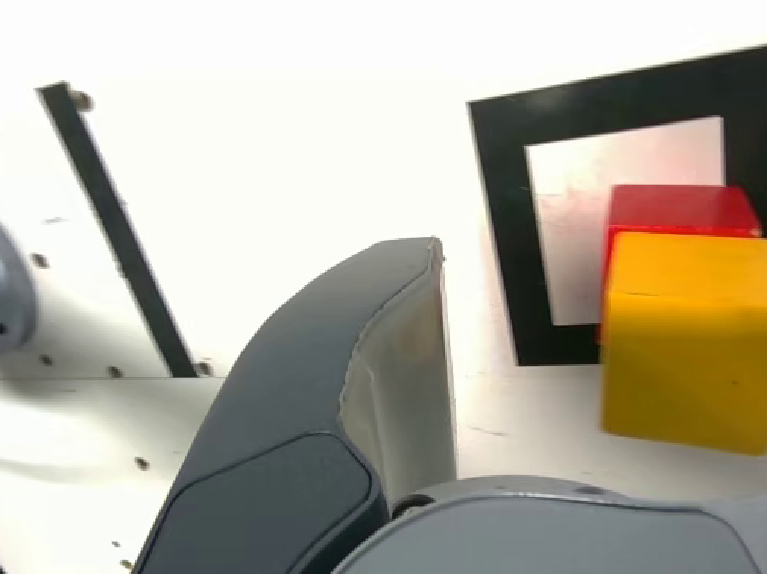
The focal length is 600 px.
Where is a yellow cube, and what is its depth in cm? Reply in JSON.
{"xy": [699, 334], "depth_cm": 13.1}
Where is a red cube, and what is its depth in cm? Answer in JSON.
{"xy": [681, 211], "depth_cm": 17.2}
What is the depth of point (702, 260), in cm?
14.4
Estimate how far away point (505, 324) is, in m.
0.237
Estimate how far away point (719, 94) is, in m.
0.179
